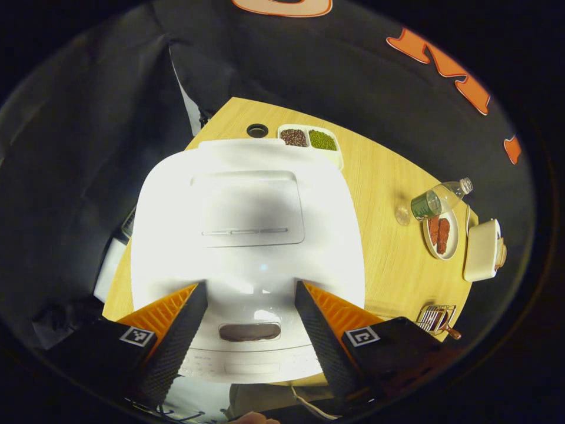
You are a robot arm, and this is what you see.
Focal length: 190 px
**In this picture, how far from the camera is the point at (x=120, y=273)? (in cm) A rough figure will do. Return JSON.**
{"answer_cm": 27}

**What distance separates the point at (x=299, y=338) from the camera? (in cm) A rough figure will do. Return JSON.**
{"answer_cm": 14}

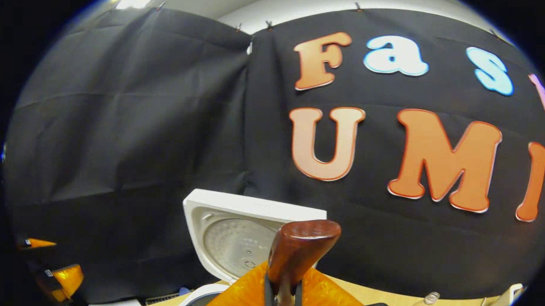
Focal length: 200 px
**In this picture, how far from the camera is the point at (x=370, y=278)? (in cm) A rough figure will do. Return JSON.**
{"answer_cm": 50}

**What distance separates the point at (x=409, y=107) from the camera? (in cm) A rough figure will do. Return JSON.**
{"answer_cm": 49}

